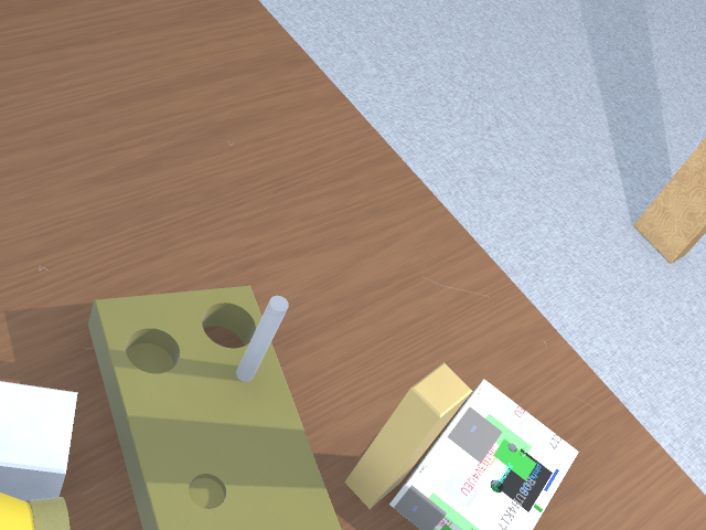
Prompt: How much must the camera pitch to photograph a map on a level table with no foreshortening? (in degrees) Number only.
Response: 44

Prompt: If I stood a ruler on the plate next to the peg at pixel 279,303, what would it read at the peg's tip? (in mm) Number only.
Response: 57

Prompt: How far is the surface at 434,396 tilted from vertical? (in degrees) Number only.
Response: 90

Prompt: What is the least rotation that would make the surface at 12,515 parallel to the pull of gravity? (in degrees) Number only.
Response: 62

